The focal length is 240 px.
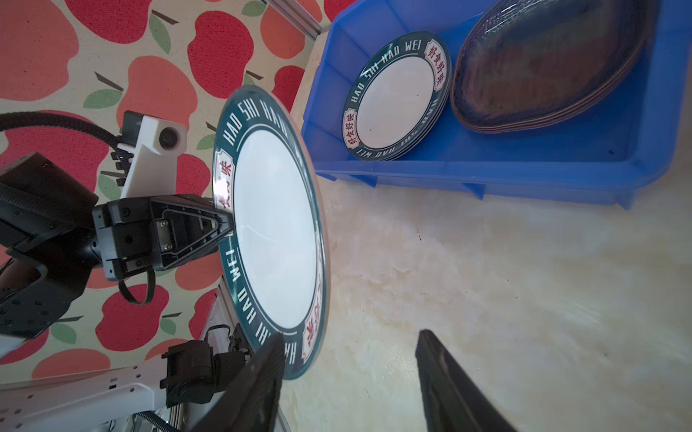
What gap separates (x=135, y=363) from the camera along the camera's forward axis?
26.67 inches

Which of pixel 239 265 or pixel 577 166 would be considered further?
pixel 239 265

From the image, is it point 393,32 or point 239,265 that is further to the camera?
point 393,32

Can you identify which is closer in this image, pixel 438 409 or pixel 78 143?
pixel 438 409

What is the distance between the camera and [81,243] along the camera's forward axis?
251mm

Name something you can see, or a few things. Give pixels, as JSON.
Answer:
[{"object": "grey glass plates", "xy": [546, 63]}]

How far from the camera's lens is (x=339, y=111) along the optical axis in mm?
411

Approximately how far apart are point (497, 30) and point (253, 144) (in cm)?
27.8

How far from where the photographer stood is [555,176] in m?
0.14

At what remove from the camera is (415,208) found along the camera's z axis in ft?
1.03

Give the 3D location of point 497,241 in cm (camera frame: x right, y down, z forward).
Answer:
(14.6, 3.3, 23.8)

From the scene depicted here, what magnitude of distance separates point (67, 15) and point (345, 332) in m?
0.72

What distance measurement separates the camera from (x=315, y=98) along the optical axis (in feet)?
1.25

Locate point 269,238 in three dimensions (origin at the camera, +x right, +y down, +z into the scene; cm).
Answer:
(-5.8, 2.2, 17.7)

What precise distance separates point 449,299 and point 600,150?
17.8 centimetres

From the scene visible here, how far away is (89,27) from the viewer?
46.5cm

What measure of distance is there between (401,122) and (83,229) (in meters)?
0.38

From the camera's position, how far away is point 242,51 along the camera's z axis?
2.069 feet
